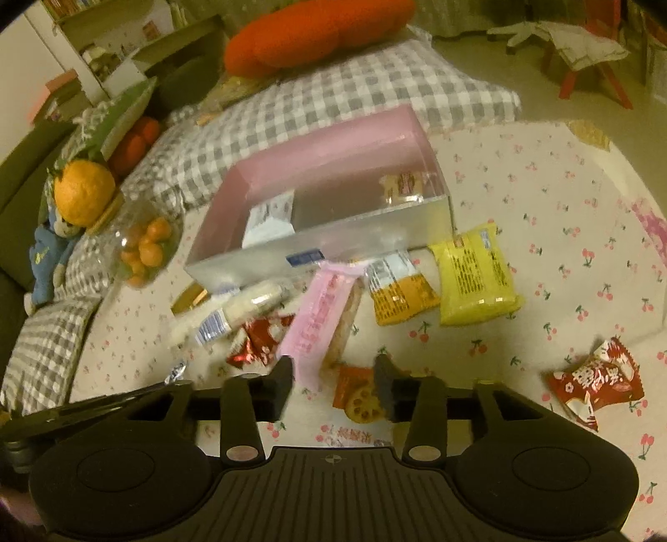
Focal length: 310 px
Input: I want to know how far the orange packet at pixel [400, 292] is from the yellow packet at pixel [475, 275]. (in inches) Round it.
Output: Roughly 2 in in a straight line.
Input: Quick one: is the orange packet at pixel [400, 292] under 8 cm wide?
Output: Yes
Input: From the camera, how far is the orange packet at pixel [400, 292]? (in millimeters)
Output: Estimated at 229 mm.
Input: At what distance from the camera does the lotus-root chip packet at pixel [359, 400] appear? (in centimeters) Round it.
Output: 19 cm, roughly.
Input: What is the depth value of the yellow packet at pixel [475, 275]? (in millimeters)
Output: The camera is 199 mm from the yellow packet at pixel [475, 275].
